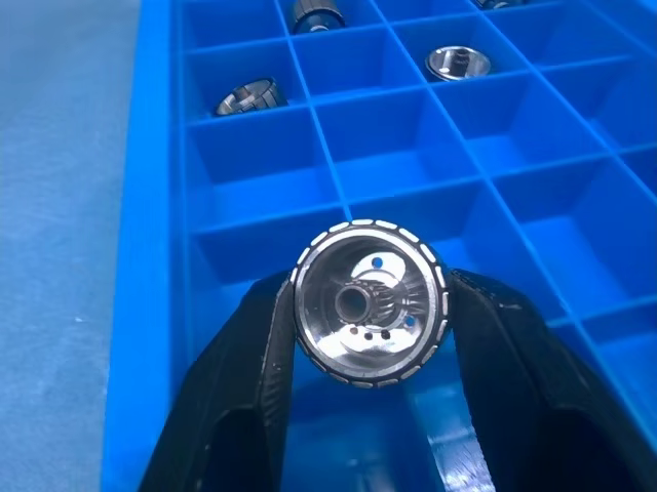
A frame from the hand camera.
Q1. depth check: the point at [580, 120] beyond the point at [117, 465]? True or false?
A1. true

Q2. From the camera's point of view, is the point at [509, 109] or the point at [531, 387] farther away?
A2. the point at [509, 109]

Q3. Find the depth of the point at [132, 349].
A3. 8.4 cm

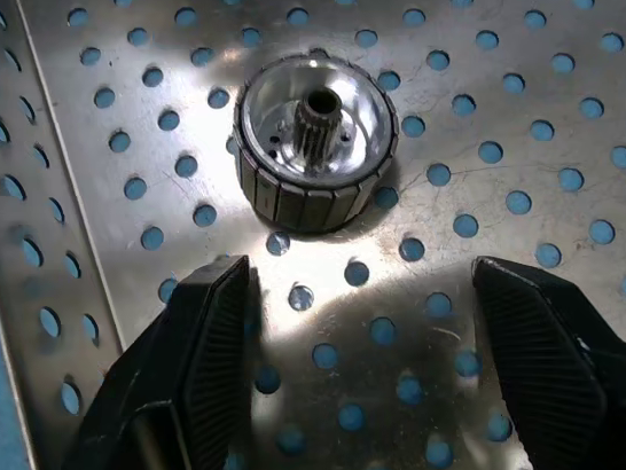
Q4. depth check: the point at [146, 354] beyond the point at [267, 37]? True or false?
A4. false

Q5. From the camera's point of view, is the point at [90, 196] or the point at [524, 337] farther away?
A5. the point at [90, 196]

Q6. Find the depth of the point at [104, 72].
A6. 12.2 cm

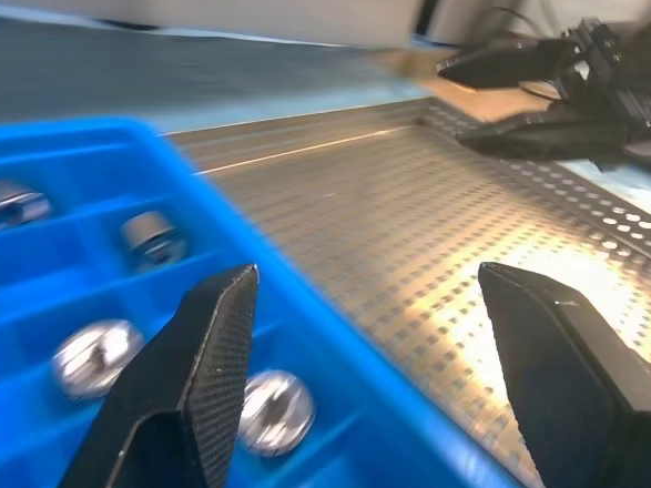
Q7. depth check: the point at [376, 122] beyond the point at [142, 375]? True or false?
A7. true

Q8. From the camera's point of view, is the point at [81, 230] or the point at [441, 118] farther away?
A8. the point at [441, 118]

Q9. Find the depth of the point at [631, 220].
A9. 45.4 cm

